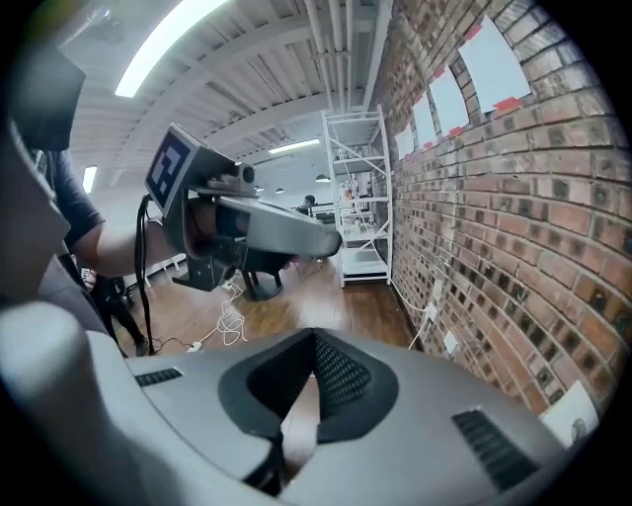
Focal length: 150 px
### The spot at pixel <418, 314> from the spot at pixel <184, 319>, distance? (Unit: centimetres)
About 243.4 cm apart.

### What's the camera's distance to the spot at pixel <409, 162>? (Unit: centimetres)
The spot at pixel <409, 162> sits about 89.8 cm away.

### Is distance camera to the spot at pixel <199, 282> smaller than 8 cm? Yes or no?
no

